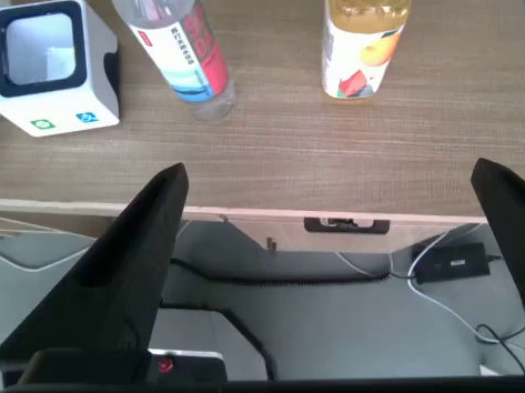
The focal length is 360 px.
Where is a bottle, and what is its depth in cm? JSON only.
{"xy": [163, 17], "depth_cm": 24.1}
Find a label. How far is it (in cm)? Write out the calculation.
Pixel: (181, 44)
Edge pixels: (159, 67), (216, 42)
Span in the image = √((216 − 159)² + (67 − 42)²) = 62 px
Actual span ≈ 5.0 cm
Depth = focal length × actual span ÷ span in the image = 360 × 5.0 ÷ 62 = 29.0 cm
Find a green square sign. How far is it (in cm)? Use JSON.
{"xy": [42, 124], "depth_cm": 36.5}
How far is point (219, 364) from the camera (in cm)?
78.7
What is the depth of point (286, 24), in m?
0.43
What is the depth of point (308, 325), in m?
1.00
